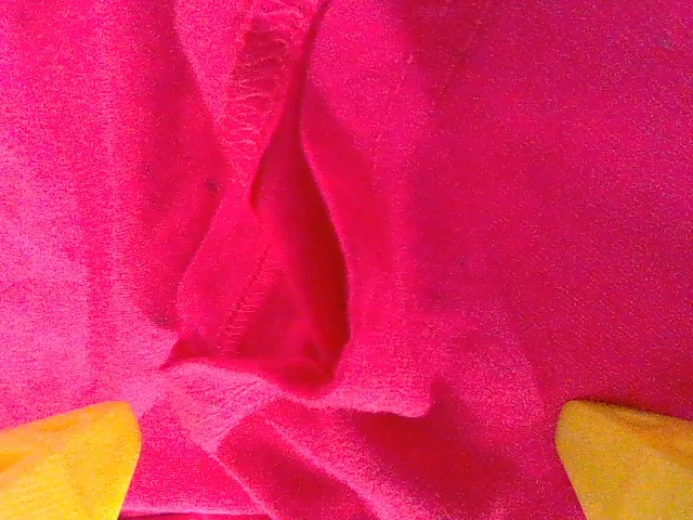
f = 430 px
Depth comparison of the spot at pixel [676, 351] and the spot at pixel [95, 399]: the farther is the spot at pixel [95, 399].
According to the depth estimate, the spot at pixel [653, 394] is 7.7 centimetres from the camera.
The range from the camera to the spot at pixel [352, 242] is 8.3 centimetres.
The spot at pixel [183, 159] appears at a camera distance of 9.3 centimetres.
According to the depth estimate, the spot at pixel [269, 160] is 8.3 centimetres from the camera.
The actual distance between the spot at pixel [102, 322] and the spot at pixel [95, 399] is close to 3.6 centimetres.
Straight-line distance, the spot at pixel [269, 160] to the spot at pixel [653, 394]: 8.4 centimetres.
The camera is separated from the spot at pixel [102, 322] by 12.6 centimetres.
